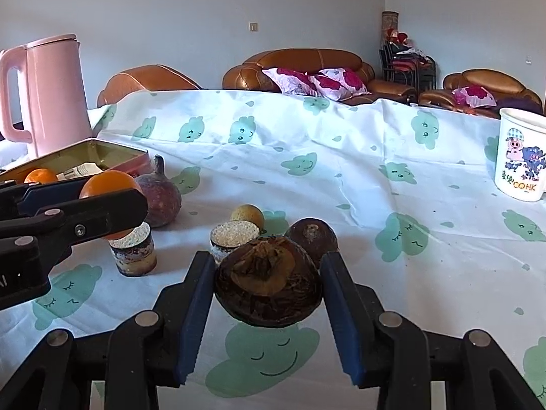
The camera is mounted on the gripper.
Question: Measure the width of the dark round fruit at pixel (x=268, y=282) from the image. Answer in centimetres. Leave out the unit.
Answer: 3.8

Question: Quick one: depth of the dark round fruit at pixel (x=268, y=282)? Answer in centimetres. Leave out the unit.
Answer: 10.6

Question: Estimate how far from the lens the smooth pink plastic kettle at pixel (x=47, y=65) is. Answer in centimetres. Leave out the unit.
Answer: 40.4

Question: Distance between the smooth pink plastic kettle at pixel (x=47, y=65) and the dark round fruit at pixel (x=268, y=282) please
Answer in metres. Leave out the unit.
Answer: 0.529

